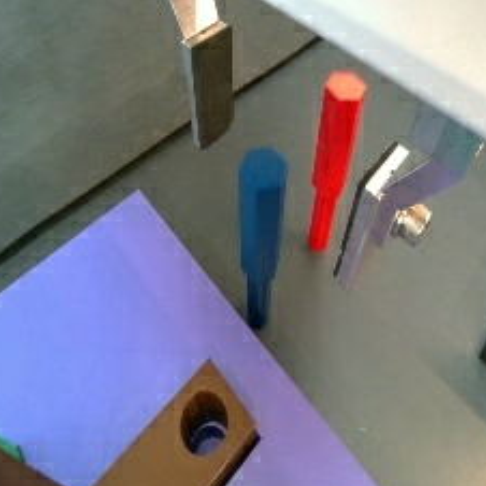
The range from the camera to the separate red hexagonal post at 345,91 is 18.1 cm.
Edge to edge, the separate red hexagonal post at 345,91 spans 2.0 cm.
